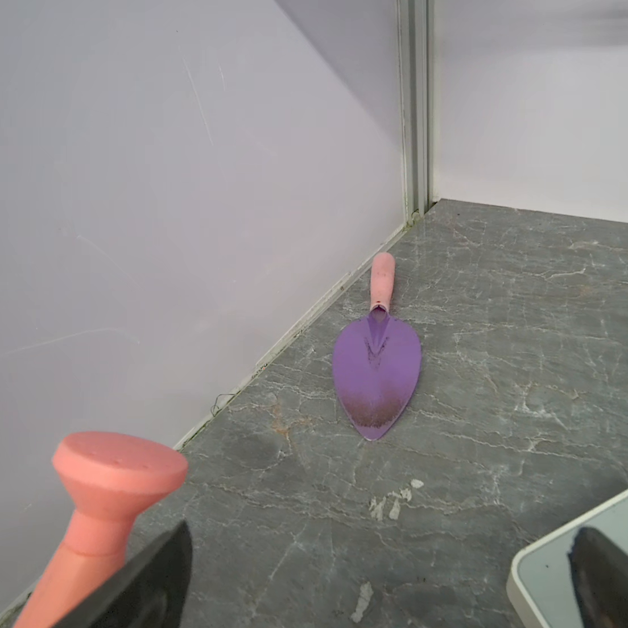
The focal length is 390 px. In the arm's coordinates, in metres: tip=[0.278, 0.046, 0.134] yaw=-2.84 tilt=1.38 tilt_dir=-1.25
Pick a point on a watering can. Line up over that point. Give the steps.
Watering can: pixel (114, 472)
Where the gripper would land: below the image
Offset right in the image ≈ -0.083 m
Offset up in the image ≈ 0.031 m
Image right, in the arm's axes = (cos(yaw), sin(yaw)) = (cos(-2.84), sin(-2.84)) = (-0.955, -0.297)
Image up, in the arm's axes = (-sin(yaw), cos(yaw)) = (0.297, -0.955)
Move = offset right × image right + offset up × image up = -0.083 × (-0.955, -0.297) + 0.031 × (0.297, -0.955) = (0.088, -0.005) m
New position = tip + move = (0.278, 0.046) + (0.088, -0.005) = (0.366, 0.041) m
Length of the move = √(0.088² + (-0.005)²) = 0.088 m
Already lined up (within 0.02 m)? 0.088 ≥ 0.02, so no
